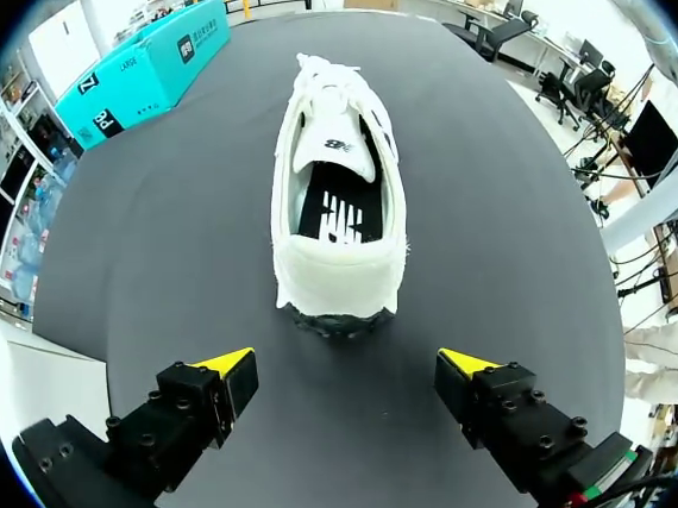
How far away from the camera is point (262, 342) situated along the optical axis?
18.3 centimetres

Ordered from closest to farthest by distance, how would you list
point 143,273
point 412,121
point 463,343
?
1. point 463,343
2. point 143,273
3. point 412,121

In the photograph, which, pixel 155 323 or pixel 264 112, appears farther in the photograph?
pixel 264 112

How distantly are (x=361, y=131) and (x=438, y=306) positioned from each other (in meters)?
0.15

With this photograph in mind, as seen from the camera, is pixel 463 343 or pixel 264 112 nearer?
pixel 463 343

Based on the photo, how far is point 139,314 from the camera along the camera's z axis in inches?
7.30

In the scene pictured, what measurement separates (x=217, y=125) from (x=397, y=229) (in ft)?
0.98

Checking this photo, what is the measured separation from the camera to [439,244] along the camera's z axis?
21.5 cm

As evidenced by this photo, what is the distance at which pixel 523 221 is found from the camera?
0.747 feet

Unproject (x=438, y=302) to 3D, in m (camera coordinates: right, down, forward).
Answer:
(0.082, 0.040, 0.195)

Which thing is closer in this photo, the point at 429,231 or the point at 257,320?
the point at 257,320

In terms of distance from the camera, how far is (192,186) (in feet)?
0.79

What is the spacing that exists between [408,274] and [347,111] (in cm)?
14.4

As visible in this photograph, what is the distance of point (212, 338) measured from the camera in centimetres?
18.2

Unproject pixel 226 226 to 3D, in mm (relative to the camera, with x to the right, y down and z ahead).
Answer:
(-107, -26, 221)

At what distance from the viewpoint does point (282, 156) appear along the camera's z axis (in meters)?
0.14

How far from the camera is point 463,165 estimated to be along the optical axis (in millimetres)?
254

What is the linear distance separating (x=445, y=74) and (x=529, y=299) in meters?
0.41

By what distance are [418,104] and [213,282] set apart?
0.34 meters

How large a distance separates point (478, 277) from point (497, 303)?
0.03 metres

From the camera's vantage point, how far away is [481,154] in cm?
26.5

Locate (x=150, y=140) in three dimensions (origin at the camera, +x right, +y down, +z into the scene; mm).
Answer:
(-296, -177, 280)

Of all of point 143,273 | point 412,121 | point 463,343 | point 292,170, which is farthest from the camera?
point 412,121
